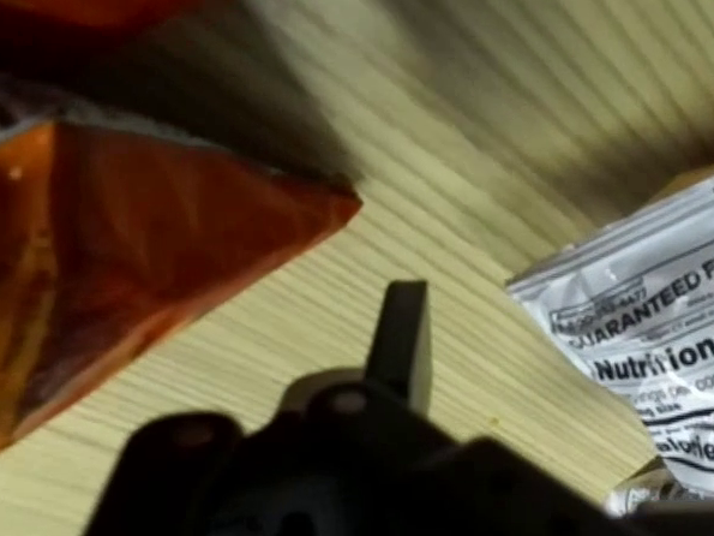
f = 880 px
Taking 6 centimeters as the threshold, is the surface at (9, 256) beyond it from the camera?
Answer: yes
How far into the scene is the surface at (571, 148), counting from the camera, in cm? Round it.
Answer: about 17 centimeters
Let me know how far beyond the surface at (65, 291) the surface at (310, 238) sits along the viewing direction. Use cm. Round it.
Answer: about 5 centimeters
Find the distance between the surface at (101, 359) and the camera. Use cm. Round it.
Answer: about 14 centimeters
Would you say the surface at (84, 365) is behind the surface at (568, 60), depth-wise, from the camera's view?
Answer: no
